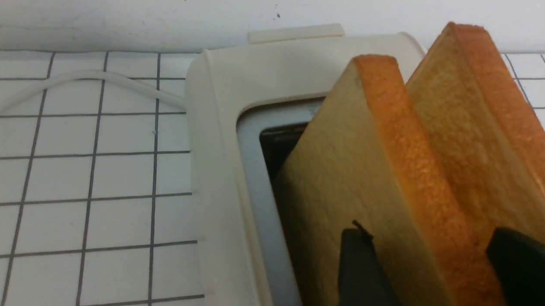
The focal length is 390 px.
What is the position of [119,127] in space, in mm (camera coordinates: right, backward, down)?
(-131, -340, -22)

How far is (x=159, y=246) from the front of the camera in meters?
0.291

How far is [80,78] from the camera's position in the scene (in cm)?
36.3

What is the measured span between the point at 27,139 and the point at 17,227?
77mm

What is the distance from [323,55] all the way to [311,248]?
0.095 metres

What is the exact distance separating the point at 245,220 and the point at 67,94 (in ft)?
0.922

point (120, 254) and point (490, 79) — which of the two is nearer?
point (490, 79)

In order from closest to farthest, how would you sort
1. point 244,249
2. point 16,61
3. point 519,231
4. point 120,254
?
point 519,231 → point 244,249 → point 120,254 → point 16,61

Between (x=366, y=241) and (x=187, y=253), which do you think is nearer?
(x=366, y=241)

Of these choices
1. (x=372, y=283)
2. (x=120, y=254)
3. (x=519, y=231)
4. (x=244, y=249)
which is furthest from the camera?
(x=120, y=254)

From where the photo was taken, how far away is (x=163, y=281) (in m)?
0.279

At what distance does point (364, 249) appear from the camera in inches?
3.94

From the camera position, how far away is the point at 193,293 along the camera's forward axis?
0.279 meters

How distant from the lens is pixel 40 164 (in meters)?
0.313

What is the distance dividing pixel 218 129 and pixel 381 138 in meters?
0.078

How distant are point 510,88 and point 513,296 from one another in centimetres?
6.0

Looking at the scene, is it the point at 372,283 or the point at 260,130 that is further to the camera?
the point at 260,130

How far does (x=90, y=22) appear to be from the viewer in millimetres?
356

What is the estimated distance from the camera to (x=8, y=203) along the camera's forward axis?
293 millimetres

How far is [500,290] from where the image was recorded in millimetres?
90

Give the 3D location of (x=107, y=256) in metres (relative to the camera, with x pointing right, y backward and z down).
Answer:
(-0.118, -0.282, 0.075)

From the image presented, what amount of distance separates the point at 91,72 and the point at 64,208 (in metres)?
0.135

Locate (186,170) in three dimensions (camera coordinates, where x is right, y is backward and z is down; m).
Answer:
(-0.072, -0.331, 0.015)
